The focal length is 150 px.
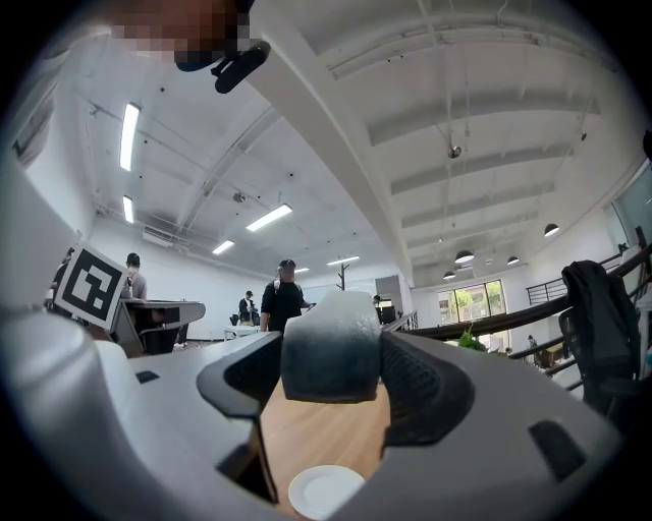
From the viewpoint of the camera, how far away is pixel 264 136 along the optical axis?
201.2 cm

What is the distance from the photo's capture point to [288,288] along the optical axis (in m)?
1.822

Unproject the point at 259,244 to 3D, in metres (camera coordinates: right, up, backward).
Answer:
(-2.775, 0.571, -5.772)

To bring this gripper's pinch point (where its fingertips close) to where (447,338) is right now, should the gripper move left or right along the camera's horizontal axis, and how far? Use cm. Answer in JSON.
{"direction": "right", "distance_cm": 67.6}

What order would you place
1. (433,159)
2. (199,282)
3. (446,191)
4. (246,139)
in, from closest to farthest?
(246,139), (433,159), (446,191), (199,282)

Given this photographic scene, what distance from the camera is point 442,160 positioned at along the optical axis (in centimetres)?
246.1

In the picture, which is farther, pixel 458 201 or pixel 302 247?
pixel 302 247

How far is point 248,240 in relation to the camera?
5380 mm

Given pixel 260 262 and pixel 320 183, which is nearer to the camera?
pixel 320 183

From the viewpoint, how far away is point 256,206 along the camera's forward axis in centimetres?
365.4

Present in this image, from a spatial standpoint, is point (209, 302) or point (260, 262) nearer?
point (209, 302)

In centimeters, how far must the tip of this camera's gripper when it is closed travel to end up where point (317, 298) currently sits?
723.3

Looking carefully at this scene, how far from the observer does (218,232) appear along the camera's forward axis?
4.618 m

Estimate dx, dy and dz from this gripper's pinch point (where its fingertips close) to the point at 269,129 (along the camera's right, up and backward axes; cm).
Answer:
(-84.6, 189.7, -162.3)

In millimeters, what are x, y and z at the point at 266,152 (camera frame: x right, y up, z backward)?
(-1111, 1890, -2288)

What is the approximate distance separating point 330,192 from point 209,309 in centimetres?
582.6

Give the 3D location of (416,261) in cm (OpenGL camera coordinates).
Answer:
(390.0, -8.5, -641.4)

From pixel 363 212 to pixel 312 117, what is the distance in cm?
104.0

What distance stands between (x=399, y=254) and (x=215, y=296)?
636.9 cm

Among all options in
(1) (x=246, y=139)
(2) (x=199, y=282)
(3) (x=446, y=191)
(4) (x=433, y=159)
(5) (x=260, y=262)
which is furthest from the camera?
(5) (x=260, y=262)

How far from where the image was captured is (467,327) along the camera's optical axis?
0.658 metres

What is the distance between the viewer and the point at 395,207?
12.926ft

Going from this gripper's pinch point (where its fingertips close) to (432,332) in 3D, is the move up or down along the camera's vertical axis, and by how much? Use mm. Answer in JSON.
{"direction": "down", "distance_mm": 373}

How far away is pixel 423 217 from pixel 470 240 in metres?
3.109

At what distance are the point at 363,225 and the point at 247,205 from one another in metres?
3.456

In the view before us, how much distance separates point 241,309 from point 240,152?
13.036ft

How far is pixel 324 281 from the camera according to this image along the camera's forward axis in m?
7.085
